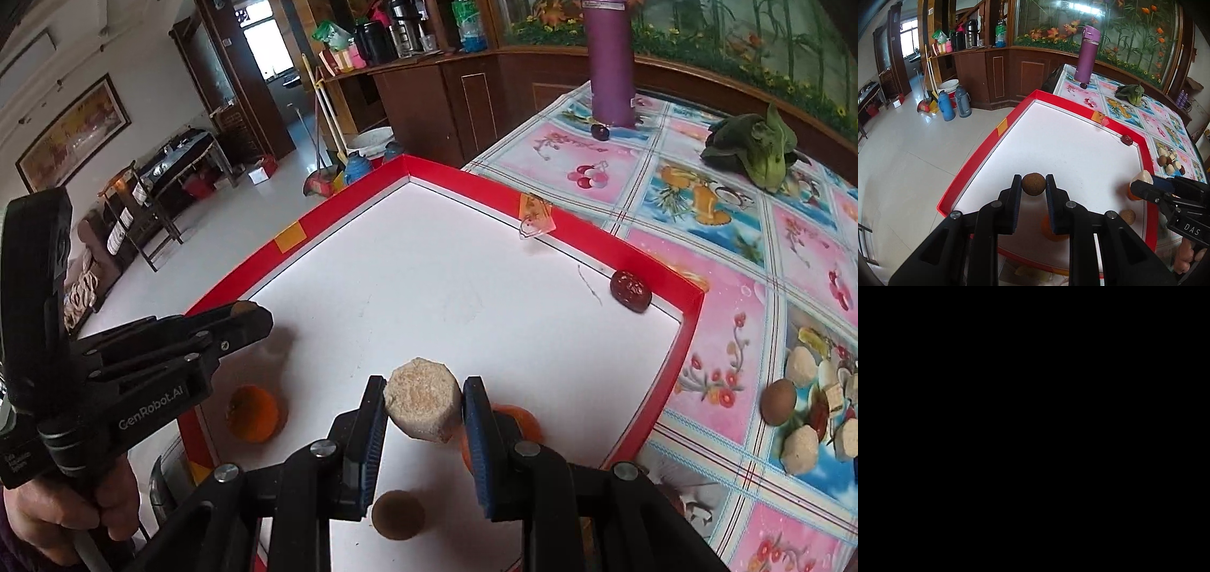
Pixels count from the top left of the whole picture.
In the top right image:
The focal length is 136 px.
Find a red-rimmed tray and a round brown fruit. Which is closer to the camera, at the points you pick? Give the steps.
Red-rimmed tray: at (981, 151), depth ≈ 15.1 cm
Round brown fruit: at (1033, 183), depth ≈ 10.8 cm
Compare the depths: 10.8 < 15.1
Closer: round brown fruit
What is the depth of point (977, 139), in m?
1.19
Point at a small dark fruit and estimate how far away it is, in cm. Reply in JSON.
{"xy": [1083, 85], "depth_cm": 39.0}
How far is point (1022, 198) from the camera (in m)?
0.14
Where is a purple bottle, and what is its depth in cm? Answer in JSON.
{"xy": [1086, 55], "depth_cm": 35.9}
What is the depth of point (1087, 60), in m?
0.38
